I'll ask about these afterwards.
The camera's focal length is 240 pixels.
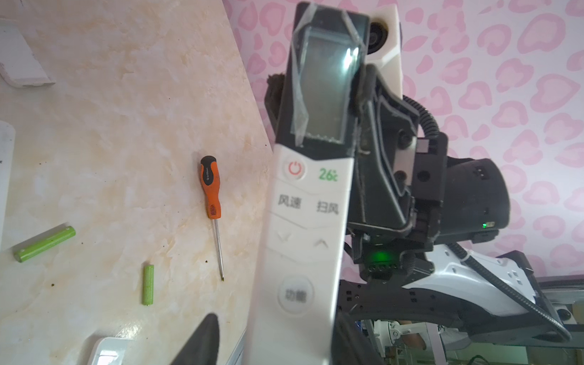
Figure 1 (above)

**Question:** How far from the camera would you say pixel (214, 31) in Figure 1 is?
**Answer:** I'd estimate 0.556m.

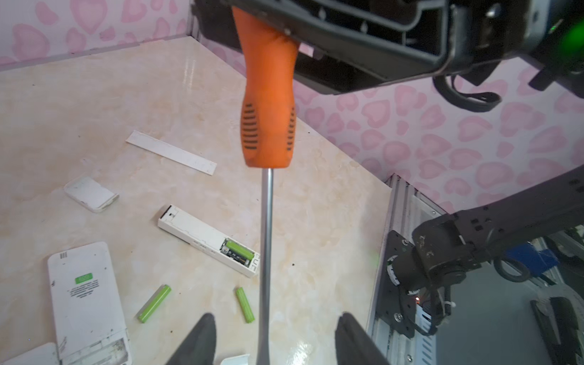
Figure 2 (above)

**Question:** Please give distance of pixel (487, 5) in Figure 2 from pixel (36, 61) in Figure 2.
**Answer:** Roughly 0.643m.

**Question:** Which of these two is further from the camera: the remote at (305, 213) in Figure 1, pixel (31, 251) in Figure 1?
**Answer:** Pixel (31, 251) in Figure 1, it's more distant.

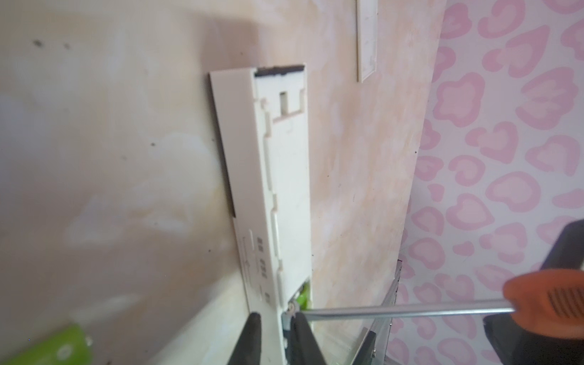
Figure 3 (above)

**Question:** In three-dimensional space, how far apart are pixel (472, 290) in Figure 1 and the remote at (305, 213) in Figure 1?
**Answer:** Around 0.348m.

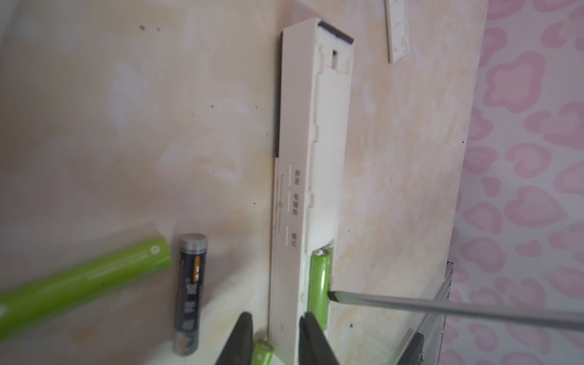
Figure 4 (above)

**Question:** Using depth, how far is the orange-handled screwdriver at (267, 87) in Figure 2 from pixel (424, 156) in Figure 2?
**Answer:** ~0.692m

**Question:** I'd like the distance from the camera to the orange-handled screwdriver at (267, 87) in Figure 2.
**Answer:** 0.089m or so.

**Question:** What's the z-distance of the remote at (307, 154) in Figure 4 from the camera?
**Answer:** The camera is 0.102m from the remote at (307, 154) in Figure 4.

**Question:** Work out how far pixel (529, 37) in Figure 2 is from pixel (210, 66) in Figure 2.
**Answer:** Looks like 0.671m.

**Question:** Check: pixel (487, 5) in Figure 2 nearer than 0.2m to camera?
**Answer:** Yes

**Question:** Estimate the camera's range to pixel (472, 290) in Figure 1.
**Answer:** That's 0.319m.

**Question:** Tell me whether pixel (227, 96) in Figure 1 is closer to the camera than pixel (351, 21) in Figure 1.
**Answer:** No

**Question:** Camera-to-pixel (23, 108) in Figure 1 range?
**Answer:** Close to 0.211m.

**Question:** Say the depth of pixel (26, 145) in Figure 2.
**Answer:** Its depth is about 0.312m.

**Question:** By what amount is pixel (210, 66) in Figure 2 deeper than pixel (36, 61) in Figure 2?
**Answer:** Looks like 0.225m.

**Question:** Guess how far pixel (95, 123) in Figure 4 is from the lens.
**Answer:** About 0.065m from the camera.

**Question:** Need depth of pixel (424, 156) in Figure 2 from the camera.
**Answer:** Estimated at 0.677m.

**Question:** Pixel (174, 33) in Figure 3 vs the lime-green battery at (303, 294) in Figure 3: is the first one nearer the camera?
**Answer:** Yes

